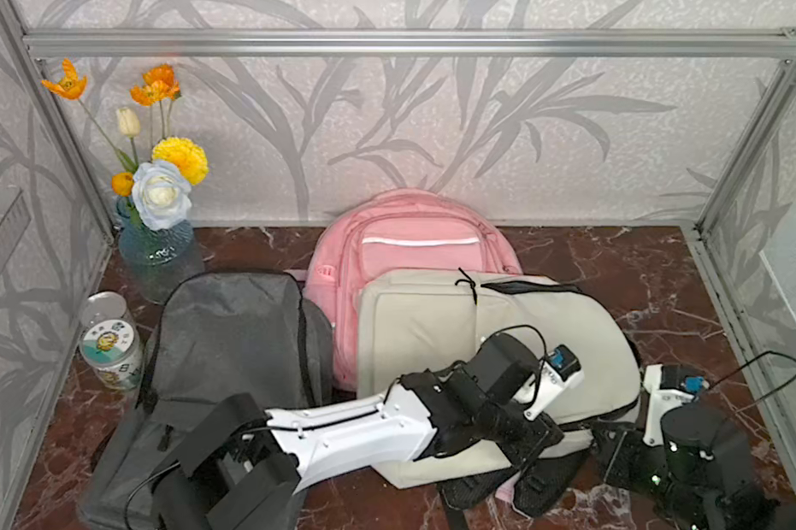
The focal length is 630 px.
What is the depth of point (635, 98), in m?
1.069
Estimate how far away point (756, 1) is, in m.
0.937
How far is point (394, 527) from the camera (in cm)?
87.0
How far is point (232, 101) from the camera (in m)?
1.068
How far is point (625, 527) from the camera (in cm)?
86.6
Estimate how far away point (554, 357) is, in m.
0.736
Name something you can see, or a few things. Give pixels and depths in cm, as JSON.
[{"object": "artificial flower bouquet", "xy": [158, 178], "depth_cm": 82.0}, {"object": "blue glass vase", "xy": [142, 244], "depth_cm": 103.5}]
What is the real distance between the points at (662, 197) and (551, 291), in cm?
38.2
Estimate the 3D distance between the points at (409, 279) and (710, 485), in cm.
56.7
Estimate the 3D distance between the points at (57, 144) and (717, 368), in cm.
117.7
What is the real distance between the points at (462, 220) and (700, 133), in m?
0.446
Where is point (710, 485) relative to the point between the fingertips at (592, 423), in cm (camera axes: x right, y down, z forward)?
3.1, 0.7, -21.4
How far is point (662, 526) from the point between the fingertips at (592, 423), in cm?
22.9
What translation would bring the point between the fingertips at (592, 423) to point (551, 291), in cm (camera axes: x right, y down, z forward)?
2.1, -15.7, 26.7
